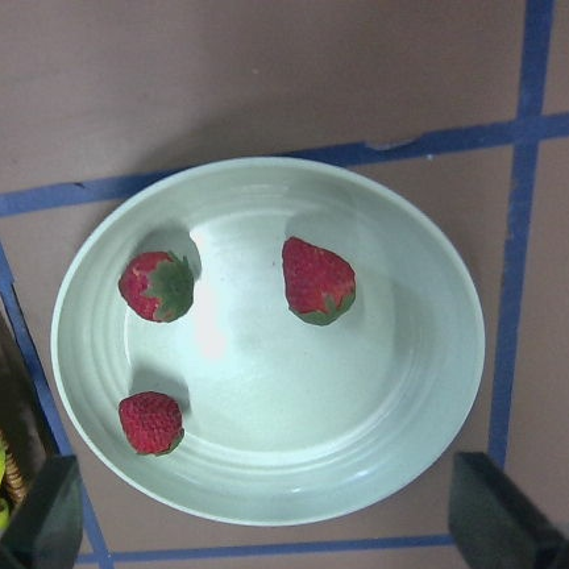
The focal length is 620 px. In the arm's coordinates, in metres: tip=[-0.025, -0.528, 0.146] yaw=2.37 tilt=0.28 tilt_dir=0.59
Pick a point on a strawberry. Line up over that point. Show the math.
Strawberry: pixel (319, 277)
Where the gripper would land: (268, 263)
Offset right in the image ≈ 0.021 m
Offset up in the image ≈ 0.004 m
Image right, in the arm's axes = (cos(yaw), sin(yaw)) = (cos(2.37), sin(2.37)) = (-0.717, 0.697)
Image up, in the arm's axes = (-sin(yaw), cos(yaw)) = (-0.697, -0.717)
Move = offset right · image right + offset up · image up = 0.021 · (-0.717, 0.697) + 0.004 · (-0.697, -0.717) = (-0.018, 0.012) m
Goal = tip + move = (-0.025, -0.528) + (-0.018, 0.012) = (-0.043, -0.516) m
Length of the move = √((-0.018)² + 0.012²) = 0.022 m
Lined up before the move (within 0.02 m)? 0.022 ≥ 0.02, so no
